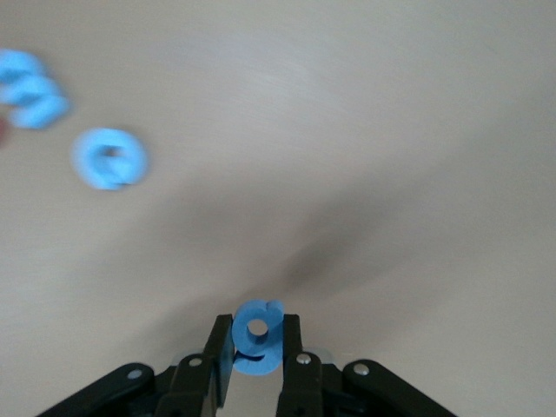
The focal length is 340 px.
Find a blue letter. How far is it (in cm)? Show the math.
Location: (256, 345)
Edge pixels: (256, 375), (258, 300)
Span in pixels = sqrt((258 - 256)**2 + (375 - 300)**2) = 75 px
Real span ~ 3.4 cm
Distance from the camera = focal length * real span / span in pixels = 340 * 3.4 / 75 = 15.4 cm
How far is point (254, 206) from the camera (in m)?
0.186
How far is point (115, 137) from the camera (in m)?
0.176
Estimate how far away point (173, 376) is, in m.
0.115
